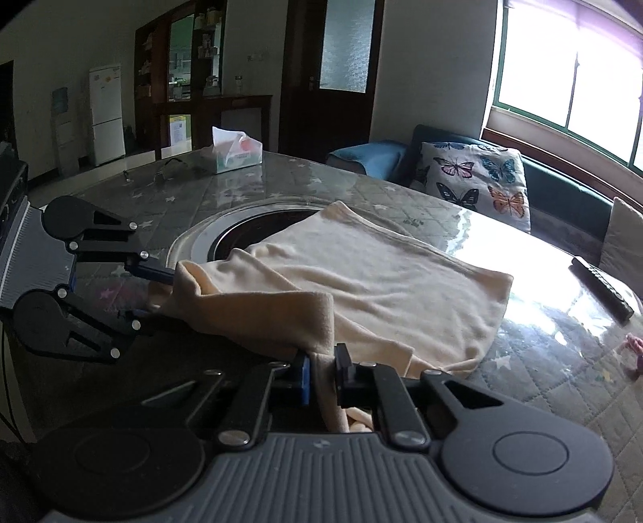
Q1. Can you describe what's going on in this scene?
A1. A robotic gripper is holding part of a cream cloth that lies on a round table with a shiny covering. A tissue box and a black remote are also on the table. Behind it are a blue sofa with cushions, a bright window, a dark wooden door and a white fridge.

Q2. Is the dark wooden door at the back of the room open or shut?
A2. It looks shut.

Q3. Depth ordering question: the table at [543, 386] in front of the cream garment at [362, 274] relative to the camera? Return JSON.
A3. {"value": true}

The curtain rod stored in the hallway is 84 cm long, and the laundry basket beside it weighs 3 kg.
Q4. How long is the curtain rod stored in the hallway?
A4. 84 cm

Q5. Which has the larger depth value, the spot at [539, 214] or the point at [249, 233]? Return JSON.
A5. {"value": "spot at [539, 214]"}

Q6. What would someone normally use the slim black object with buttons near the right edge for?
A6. It looks like a remote control, used to operate a device such as a TV from a distance.

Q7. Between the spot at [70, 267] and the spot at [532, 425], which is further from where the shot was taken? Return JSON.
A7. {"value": "spot at [70, 267]"}

